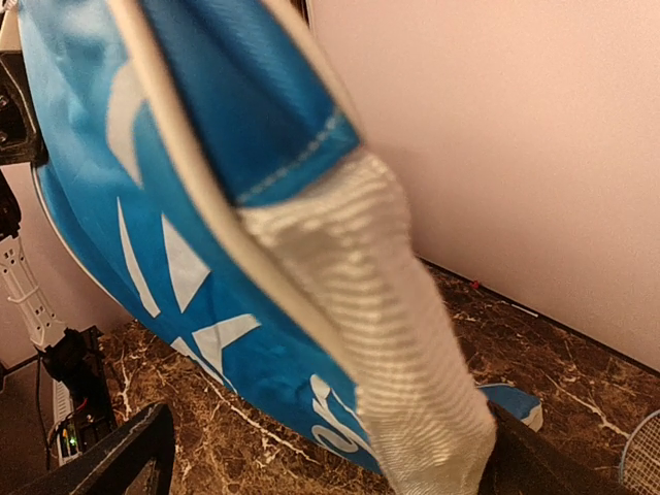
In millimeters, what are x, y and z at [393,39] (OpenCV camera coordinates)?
(149, -425, 625)

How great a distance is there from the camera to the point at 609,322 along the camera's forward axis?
0.472 metres

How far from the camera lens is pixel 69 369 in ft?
1.595

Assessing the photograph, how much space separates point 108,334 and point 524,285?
0.896 m

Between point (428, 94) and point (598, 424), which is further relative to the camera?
point (428, 94)

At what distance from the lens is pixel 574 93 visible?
39.9cm

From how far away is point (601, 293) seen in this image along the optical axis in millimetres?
474

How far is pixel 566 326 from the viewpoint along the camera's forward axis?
54.3 cm

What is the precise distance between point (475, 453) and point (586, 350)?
0.596m

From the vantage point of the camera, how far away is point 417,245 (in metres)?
0.822

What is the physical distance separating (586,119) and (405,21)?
38.4cm

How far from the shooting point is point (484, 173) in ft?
1.961

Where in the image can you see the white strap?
[402, 340]

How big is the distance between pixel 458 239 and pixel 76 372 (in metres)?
0.801

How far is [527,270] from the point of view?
594 mm

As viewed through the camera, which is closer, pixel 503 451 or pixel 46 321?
pixel 503 451

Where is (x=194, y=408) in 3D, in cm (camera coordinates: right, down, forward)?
(-20.5, 26.1, 50.9)

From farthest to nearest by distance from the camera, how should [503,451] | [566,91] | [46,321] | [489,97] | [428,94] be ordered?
[428,94] → [489,97] → [46,321] → [566,91] → [503,451]
